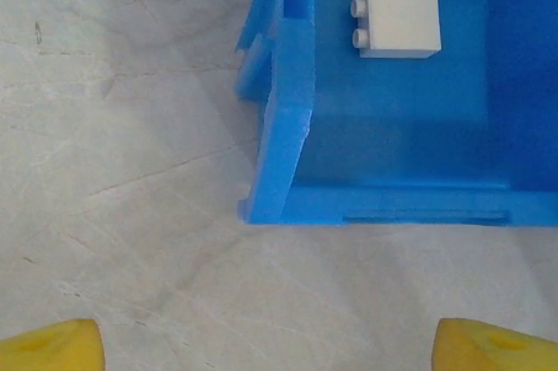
Which side is the small cream plastic brick @ x=397, y=20 on compared to the blue tray @ x=531, y=124 in the image, right or left?
=> Left
In the picture, does the path from the blue tray @ x=531, y=124 to the small cream plastic brick @ x=397, y=20 go down or up?
=> Up
Hey, if I nudge the gripper 9 centimeters forward, are the fingertips going to end up past the blue tray @ x=531, y=124? (Y/N)
=> N
